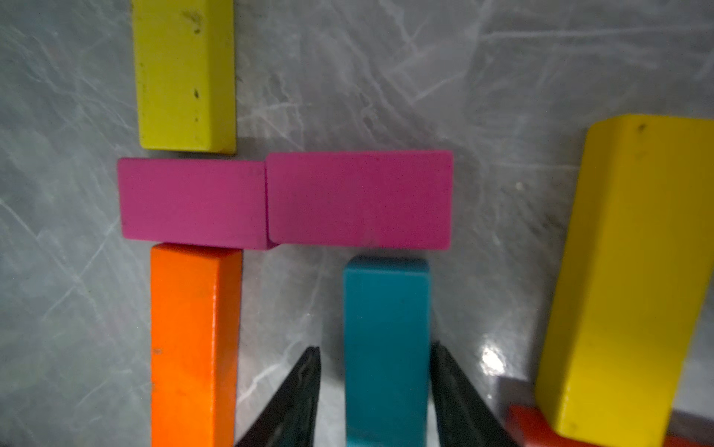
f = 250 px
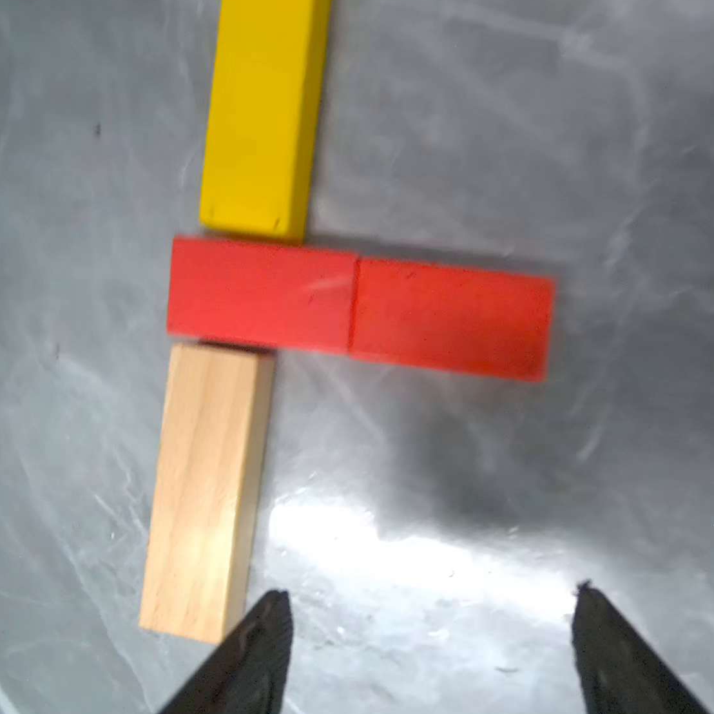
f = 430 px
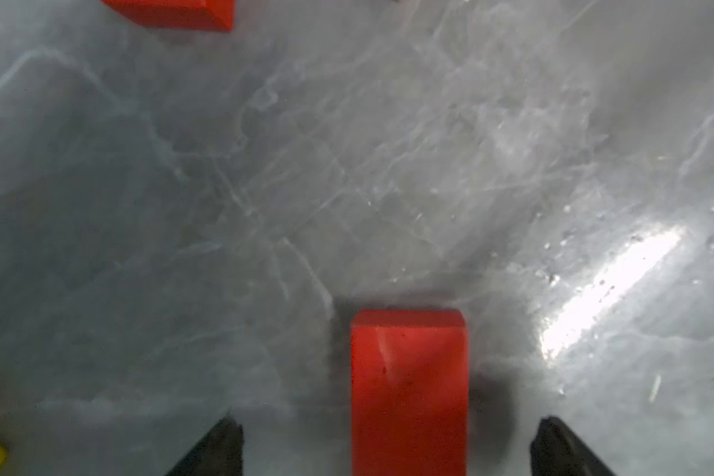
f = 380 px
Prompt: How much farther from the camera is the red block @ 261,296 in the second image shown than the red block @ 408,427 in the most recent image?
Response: 43 mm.

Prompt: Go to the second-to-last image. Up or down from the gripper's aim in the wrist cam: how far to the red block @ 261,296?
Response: Up: 46 mm.

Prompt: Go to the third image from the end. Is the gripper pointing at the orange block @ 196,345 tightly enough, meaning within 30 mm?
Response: No.

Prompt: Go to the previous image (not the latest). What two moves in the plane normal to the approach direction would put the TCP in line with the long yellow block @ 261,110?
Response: Left: 49 mm, then up: 95 mm.

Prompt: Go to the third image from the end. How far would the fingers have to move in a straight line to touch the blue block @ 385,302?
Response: 29 mm.

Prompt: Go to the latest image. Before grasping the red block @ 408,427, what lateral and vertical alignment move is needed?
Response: Right: 3 mm, then up: 4 mm.

